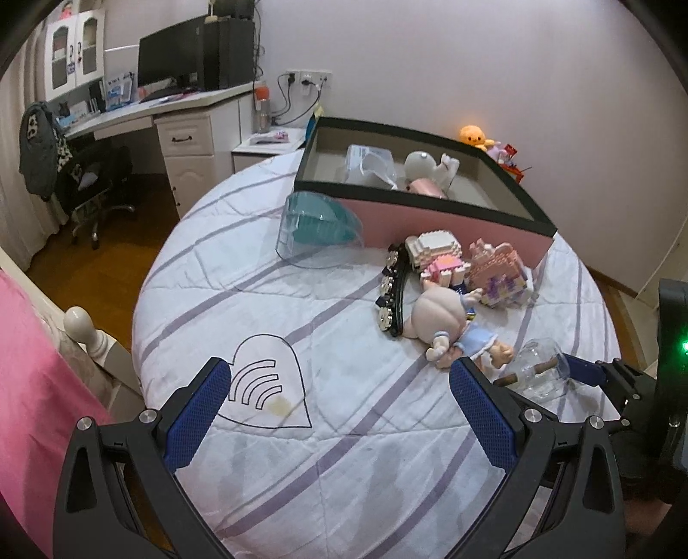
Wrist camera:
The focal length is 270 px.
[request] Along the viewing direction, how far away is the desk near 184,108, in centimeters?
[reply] The camera is 74.5 centimeters from the desk near 184,108.
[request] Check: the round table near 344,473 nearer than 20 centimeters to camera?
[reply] Yes.
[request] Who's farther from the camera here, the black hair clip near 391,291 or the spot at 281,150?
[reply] The spot at 281,150 is farther.
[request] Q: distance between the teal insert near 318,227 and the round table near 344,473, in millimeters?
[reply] Roughly 164 millimeters in a straight line.
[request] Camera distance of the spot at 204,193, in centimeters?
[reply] Looks like 106.5 centimeters.
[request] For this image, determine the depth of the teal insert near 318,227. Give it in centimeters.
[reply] Close to 19.5 centimeters.
